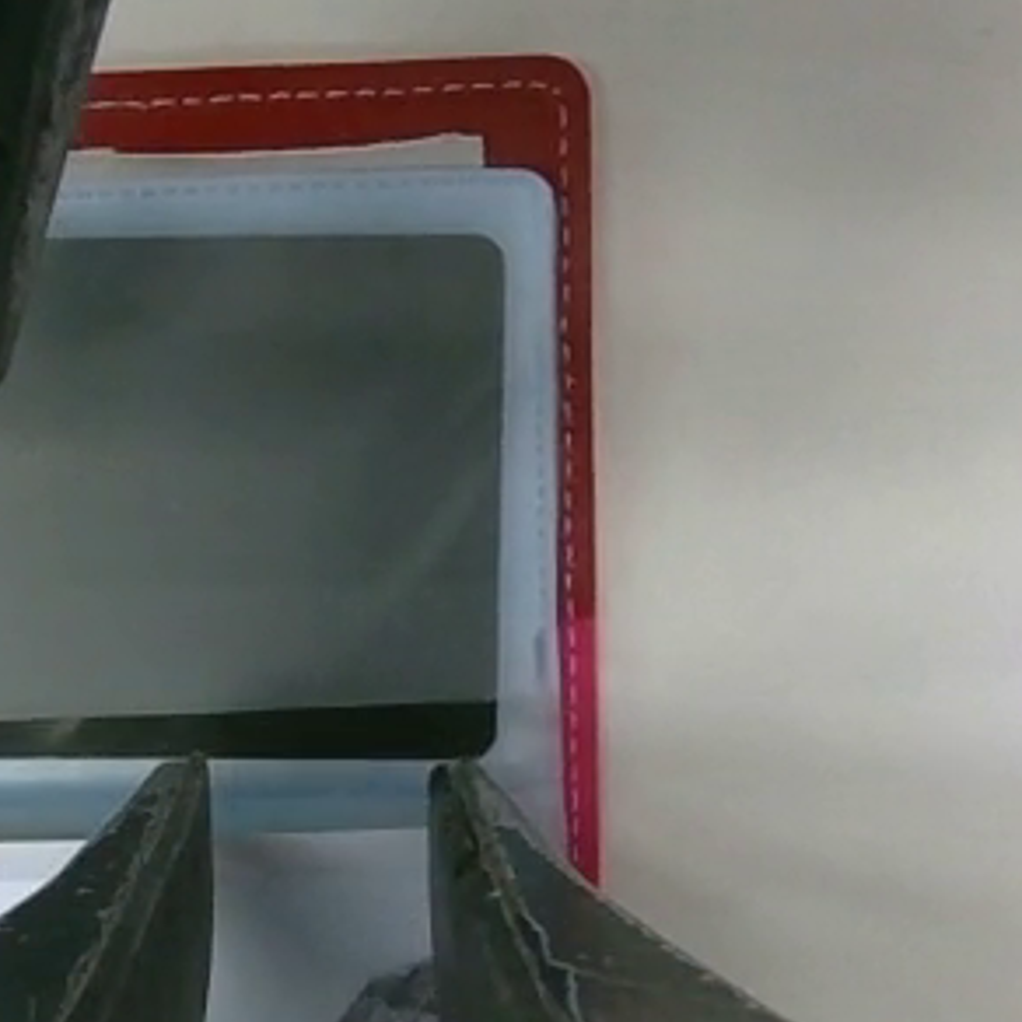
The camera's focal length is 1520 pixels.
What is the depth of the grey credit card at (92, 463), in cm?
15.3
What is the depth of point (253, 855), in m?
0.156
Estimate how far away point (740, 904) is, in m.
0.168
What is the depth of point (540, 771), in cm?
16.2
